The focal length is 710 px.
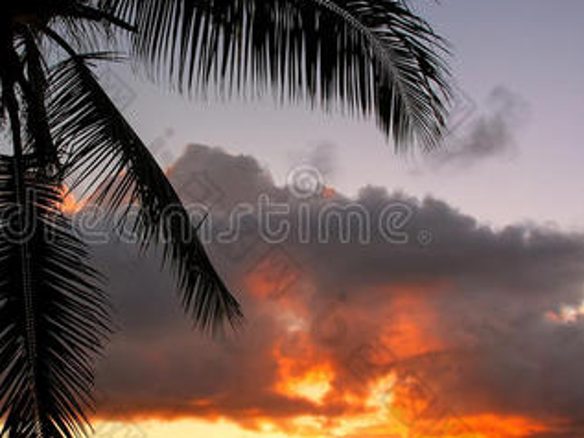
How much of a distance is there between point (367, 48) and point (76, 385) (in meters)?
2.78

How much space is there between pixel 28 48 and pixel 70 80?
427 millimetres

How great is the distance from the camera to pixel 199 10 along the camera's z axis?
430 centimetres

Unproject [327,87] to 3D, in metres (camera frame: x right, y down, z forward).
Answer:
(0.20, -0.80, 4.29)

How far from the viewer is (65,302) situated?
178 inches

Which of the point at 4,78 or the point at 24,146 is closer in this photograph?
the point at 4,78

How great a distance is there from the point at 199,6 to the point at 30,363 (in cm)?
250

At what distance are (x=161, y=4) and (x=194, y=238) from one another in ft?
5.57

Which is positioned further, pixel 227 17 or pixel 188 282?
pixel 188 282

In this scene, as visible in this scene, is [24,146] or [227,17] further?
[24,146]

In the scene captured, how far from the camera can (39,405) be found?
174 inches

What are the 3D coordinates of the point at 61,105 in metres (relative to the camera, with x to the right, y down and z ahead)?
(-1.66, -0.82, 4.92)

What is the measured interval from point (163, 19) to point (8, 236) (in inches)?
68.7

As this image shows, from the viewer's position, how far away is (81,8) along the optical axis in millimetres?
4045

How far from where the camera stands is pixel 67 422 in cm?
445

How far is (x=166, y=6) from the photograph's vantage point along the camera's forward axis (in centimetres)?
438

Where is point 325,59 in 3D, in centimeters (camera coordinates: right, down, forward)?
(19, -96, 425)

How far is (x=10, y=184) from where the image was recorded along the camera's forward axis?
4.57 meters

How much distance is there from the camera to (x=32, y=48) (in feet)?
14.9

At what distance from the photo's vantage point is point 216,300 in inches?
209

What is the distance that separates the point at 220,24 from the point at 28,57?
4.53 feet
